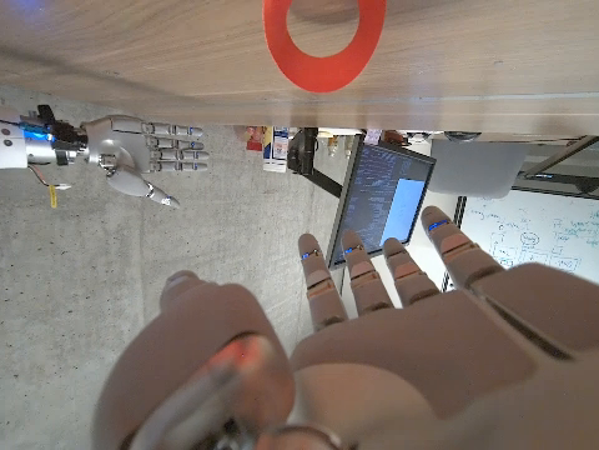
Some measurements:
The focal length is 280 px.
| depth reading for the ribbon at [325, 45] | 25.6 centimetres. |
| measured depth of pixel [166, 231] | 111.0 centimetres. |
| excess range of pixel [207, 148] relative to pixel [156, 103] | 49.5 centimetres. |
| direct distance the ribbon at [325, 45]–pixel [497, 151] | 165.3 centimetres. |
